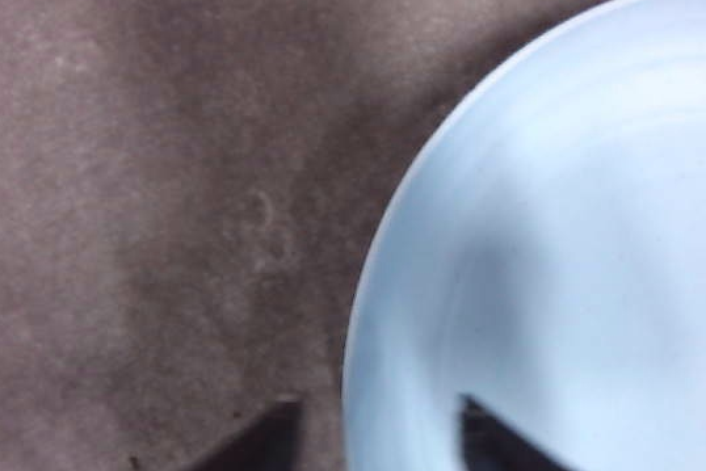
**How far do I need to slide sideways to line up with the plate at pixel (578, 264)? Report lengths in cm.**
Around 5.4cm right.

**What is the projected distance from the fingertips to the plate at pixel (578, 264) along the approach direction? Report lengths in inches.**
Still 1.6in.

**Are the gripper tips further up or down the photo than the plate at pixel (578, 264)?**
The gripper tips are further down in the photo.

